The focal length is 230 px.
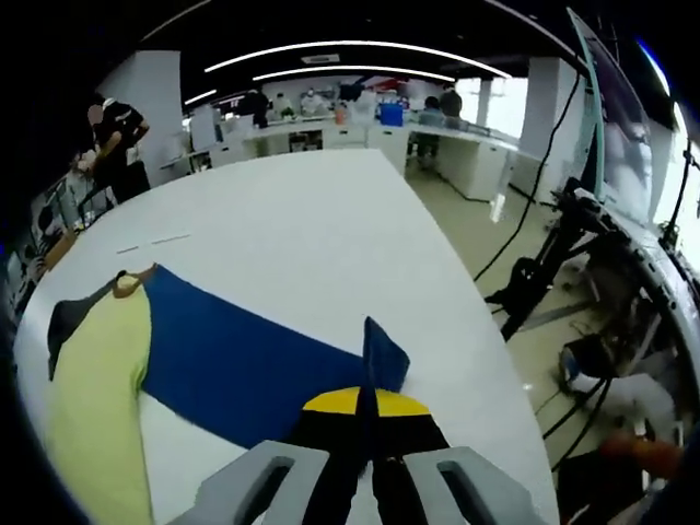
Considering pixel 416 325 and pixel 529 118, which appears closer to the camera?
pixel 416 325

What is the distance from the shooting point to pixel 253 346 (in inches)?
7.45

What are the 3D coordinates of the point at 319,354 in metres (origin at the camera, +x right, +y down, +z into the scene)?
(-0.036, 0.063, 0.190)

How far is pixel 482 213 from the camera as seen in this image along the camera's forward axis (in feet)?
7.254

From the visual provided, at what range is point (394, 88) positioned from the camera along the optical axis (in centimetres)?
414.5

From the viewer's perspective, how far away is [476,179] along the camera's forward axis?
2.210 metres

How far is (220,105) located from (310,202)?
532.9 cm

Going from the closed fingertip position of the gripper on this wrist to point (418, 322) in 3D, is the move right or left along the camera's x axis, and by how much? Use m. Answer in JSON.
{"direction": "right", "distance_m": 0.044}

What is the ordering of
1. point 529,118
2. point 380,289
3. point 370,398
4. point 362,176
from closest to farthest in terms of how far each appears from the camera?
point 370,398 < point 380,289 < point 362,176 < point 529,118

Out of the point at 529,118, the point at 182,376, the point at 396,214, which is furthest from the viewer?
the point at 529,118

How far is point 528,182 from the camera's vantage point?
2605mm

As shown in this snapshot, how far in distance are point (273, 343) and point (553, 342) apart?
152.0cm

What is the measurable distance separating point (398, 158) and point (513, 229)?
138.3cm

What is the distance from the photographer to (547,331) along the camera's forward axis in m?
1.074

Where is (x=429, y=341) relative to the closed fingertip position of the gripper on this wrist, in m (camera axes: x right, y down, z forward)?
(0.051, 0.000, 0.074)

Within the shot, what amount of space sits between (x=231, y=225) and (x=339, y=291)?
0.265 metres

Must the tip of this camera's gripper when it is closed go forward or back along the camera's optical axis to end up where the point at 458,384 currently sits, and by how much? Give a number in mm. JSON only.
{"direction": "forward", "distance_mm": 41}

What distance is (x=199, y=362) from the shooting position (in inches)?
6.64

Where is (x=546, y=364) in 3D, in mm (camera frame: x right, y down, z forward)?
(1014, 458, 915)

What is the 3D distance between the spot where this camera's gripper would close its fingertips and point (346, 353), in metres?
0.070

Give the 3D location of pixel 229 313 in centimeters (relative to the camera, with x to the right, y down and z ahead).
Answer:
(-14.1, 3.4, 21.7)

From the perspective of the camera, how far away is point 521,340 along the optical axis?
3.438 feet

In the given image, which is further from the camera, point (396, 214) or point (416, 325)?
point (396, 214)

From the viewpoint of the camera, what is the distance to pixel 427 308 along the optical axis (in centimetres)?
23.1

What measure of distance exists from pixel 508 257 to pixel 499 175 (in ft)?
4.102

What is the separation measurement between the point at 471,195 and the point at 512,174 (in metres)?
1.486

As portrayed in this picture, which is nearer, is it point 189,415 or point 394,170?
point 189,415
